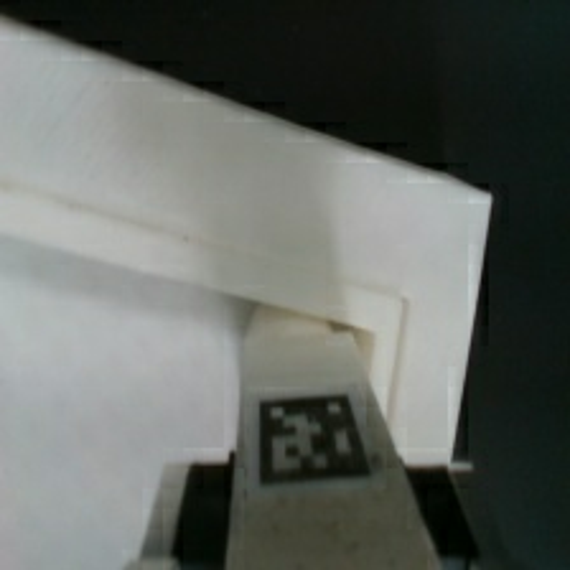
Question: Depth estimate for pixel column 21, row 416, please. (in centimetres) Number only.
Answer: 13.6

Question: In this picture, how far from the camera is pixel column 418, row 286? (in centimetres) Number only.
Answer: 11.6

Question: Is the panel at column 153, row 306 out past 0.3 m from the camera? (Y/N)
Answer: N.

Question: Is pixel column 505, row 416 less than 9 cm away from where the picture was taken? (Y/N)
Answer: N.

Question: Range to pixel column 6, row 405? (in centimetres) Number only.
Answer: 13.4

